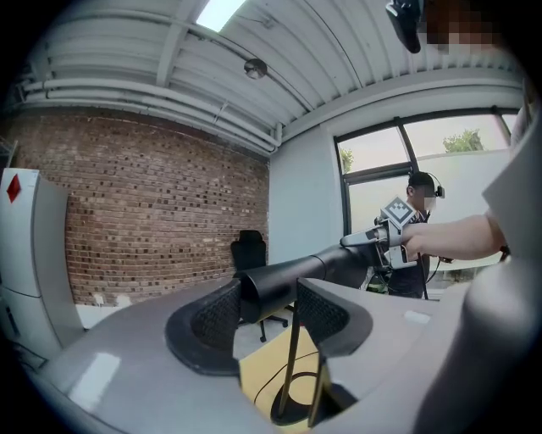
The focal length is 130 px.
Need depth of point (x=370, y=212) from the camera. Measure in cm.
about 133.9 centimetres

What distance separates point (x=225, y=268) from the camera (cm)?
about 158.5 centimetres

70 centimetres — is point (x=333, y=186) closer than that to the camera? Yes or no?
no

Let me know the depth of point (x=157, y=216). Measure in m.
about 1.087 metres

